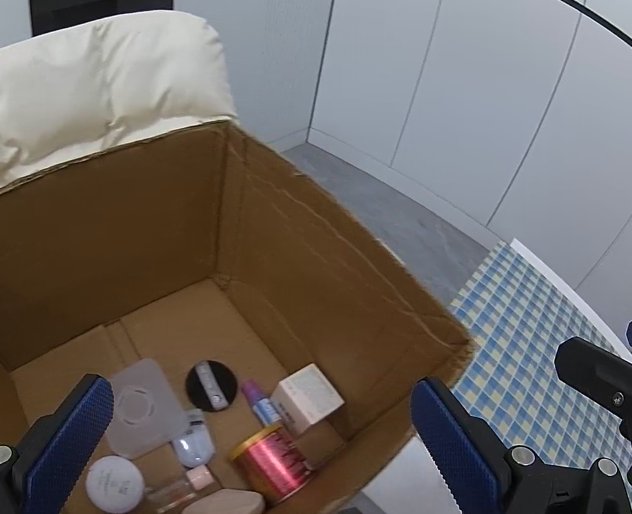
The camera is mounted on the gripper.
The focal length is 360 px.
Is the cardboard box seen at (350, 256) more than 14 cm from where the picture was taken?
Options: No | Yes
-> Yes
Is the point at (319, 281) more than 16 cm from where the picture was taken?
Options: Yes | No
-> Yes
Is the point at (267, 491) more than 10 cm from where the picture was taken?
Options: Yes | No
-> Yes
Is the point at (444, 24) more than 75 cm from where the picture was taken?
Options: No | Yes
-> Yes
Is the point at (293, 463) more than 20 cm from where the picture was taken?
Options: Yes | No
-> Yes
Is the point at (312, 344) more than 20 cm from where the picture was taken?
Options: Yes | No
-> Yes
